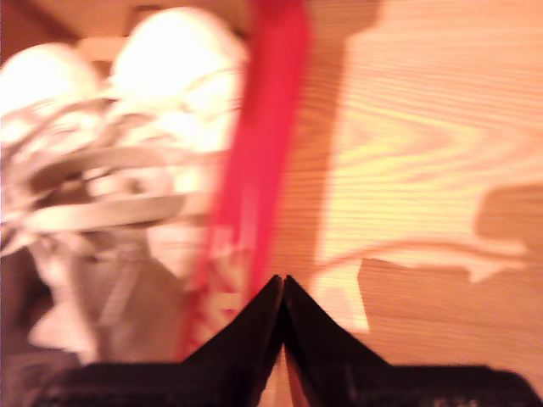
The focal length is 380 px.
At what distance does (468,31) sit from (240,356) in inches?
8.87

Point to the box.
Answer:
[263,128]

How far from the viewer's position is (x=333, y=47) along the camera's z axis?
0.796 feet

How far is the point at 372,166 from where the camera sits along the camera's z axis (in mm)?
213

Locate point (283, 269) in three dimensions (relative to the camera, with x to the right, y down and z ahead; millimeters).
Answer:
(4, 36, 209)

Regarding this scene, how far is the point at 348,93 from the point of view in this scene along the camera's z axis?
23.0cm

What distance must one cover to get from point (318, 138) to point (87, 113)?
12.6cm

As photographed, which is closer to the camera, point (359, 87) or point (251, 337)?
point (251, 337)

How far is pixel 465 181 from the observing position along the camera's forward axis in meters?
0.20

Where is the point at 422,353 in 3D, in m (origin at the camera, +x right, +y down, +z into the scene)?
(0.068, 0.070, 0.181)

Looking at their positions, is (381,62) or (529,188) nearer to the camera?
(529,188)

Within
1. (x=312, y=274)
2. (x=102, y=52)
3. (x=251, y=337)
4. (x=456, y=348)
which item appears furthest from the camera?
(x=102, y=52)

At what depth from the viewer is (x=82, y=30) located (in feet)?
0.93

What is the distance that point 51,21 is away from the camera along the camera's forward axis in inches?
10.95

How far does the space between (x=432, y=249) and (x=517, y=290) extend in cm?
4.0

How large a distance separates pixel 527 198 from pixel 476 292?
52 mm

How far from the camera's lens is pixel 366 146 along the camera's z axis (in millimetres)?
218

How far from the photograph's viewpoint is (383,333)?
0.615ft
